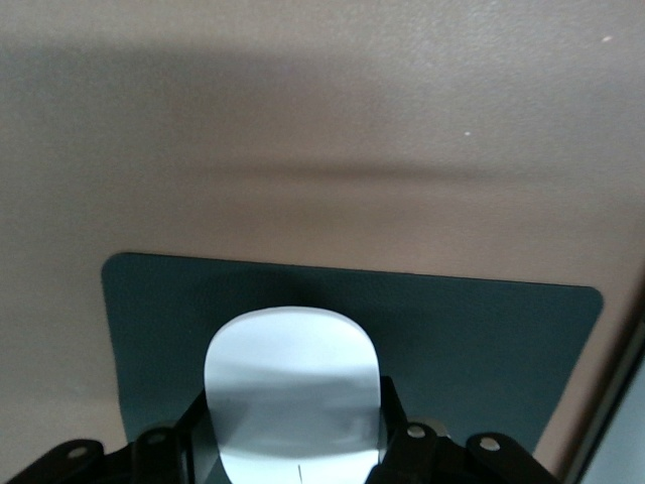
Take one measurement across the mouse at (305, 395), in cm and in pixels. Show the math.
Physical span ≈ 5.8 cm
Endpoints: (206, 395), (380, 395)
Span in the image = 380 - 206 = 174 px
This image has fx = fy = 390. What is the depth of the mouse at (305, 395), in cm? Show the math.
Distance from the camera = focal length × physical span / span in the image = 390 × 5.8 / 174 = 13.0 cm
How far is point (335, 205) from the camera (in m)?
0.143
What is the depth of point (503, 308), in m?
0.166
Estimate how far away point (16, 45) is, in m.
0.117
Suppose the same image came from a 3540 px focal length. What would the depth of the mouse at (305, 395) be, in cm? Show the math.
Distance from the camera = focal length × physical span / span in the image = 3540 × 5.8 / 174 = 118.0 cm
